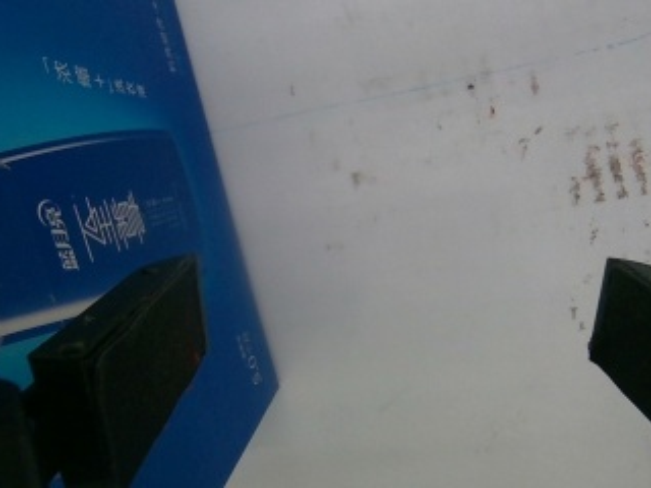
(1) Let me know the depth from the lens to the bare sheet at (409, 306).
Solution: 256 millimetres.
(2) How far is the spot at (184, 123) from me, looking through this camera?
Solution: 223 millimetres.
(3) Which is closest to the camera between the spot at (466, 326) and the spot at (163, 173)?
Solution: The spot at (163, 173).
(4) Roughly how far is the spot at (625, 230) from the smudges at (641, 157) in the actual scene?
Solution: 39 millimetres.
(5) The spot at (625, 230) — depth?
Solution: 227 millimetres.
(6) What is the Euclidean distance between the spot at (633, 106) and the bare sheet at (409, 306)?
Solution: 156 millimetres.
